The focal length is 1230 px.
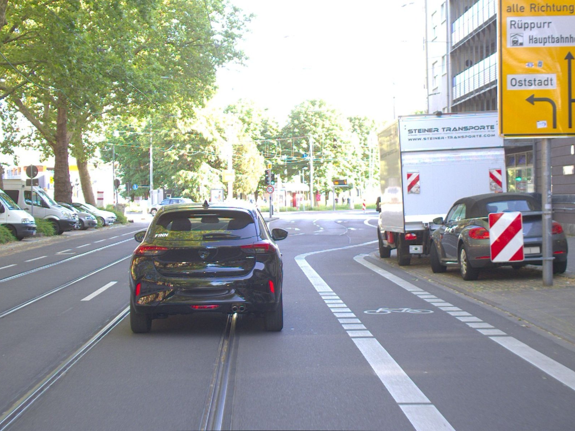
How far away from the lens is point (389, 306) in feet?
55.1

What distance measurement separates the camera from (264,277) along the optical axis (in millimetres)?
12856

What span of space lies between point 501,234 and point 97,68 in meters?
35.3

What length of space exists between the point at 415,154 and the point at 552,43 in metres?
6.54

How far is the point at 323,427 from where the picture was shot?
26.8 ft

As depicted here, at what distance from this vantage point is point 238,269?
12.9 metres

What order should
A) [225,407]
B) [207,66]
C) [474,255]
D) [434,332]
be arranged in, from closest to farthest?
[225,407], [434,332], [474,255], [207,66]

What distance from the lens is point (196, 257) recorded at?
42.2 feet

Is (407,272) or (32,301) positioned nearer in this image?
(32,301)

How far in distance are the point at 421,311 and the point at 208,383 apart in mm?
6366

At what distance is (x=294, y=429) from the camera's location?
8.12 meters

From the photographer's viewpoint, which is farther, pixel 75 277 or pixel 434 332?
pixel 75 277

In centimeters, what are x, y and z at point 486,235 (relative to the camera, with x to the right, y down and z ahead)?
(344, 34, 2135)

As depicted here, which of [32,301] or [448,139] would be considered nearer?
[32,301]

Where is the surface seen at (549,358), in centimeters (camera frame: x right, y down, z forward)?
(243, 132, 1147)

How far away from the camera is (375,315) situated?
15619 mm

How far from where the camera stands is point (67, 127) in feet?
242

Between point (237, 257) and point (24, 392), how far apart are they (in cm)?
350

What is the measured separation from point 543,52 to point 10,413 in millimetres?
12470

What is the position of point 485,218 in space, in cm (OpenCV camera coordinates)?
(306, 4, 1910)

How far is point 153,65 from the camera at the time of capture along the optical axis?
224ft

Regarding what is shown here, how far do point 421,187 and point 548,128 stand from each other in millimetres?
4369

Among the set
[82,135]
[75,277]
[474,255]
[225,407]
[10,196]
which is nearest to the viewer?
[225,407]
